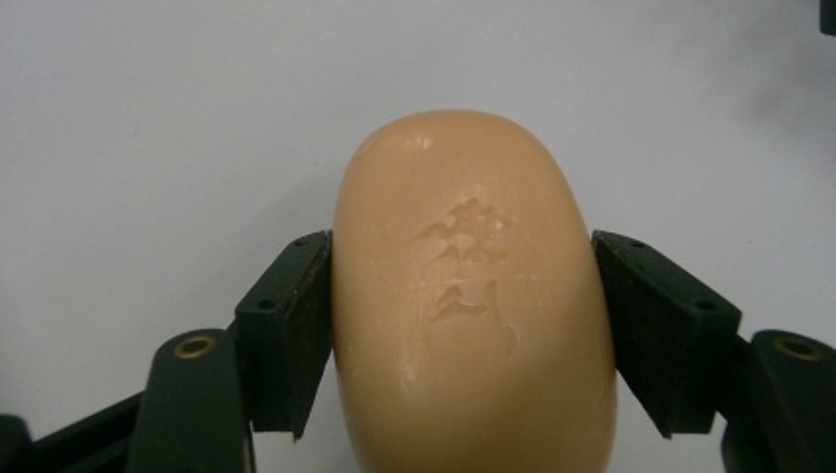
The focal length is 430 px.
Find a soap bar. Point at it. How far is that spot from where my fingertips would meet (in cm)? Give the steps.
Where the fingertips would meet: pixel (454, 265), depth ≈ 11.4 cm
Soap bar: pixel (474, 343), depth ≈ 7.2 cm
Forward = object depth − fingertip depth = 7.2 − 11.4 = -4.2 cm
Right of the fingertips ≈ 0.0 cm
Down from the fingertips ≈ 1.1 cm
Straight-line distance = √(forward² + right² + down²) = √((-4.2)² + 0.0² + 1.1²) = 4.3 cm
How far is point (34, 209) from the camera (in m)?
0.165
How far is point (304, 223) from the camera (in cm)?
16.3
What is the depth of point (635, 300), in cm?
7.9
